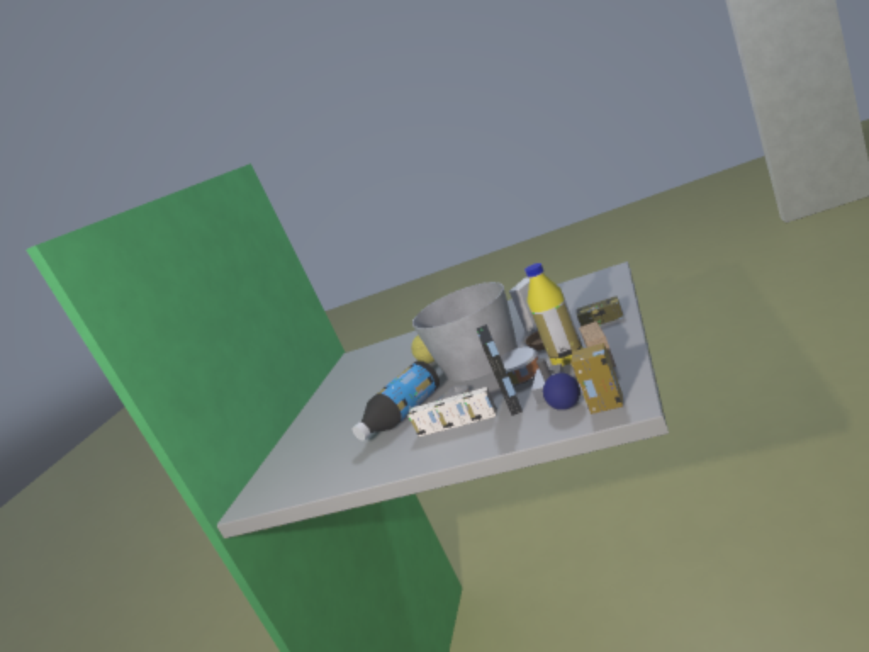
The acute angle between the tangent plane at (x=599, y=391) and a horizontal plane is 90°.
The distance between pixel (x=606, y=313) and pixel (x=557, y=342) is 156 mm.
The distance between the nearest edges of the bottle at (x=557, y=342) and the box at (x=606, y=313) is 70 mm.
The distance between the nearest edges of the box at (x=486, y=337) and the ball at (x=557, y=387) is 49 mm.
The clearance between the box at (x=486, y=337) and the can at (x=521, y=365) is 14 mm.
